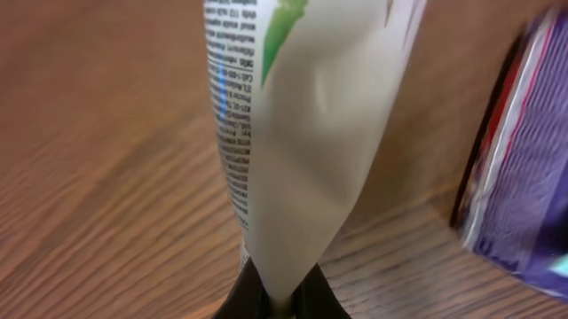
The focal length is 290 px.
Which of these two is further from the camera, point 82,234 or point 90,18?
point 82,234

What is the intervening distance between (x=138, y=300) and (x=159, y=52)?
0.571ft

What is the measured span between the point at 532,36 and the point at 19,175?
12.82 inches

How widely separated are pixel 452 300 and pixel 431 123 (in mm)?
108

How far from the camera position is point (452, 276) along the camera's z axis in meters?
0.171

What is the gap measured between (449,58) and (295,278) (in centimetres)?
14.9

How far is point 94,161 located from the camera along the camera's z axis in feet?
0.648

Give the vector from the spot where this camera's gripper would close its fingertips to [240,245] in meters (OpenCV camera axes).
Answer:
(-0.026, 0.022, 0.094)

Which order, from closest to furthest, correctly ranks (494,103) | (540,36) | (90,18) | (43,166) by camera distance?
(540,36) < (494,103) < (90,18) < (43,166)

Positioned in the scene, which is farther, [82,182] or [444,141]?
[82,182]

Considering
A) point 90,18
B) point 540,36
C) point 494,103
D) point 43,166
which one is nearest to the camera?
point 540,36

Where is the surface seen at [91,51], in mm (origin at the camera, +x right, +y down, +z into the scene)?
(-124, -70, 187)

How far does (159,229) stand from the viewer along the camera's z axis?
0.645 ft

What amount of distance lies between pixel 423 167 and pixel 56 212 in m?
0.252

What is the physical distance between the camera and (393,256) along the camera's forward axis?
0.573ft

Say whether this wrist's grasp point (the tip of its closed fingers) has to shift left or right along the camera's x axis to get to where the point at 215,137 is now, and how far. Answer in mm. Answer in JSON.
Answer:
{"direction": "left", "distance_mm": 42}

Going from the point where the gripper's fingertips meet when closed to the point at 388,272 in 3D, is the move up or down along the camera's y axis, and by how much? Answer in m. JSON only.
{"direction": "down", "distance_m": 0.036}

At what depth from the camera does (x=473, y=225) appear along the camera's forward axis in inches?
5.44

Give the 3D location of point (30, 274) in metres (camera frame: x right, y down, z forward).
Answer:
(-0.192, 0.089, 0.219)

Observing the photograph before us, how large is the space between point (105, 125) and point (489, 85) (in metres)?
0.235

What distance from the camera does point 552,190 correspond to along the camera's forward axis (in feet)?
0.366

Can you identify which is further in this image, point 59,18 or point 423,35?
point 59,18

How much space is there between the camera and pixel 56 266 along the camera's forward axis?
0.702 ft

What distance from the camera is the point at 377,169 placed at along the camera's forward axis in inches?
6.67

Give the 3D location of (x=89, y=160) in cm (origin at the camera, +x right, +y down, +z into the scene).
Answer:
(-13.3, 0.2, 19.8)

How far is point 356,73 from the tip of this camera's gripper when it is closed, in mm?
101

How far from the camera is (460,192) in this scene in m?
0.164
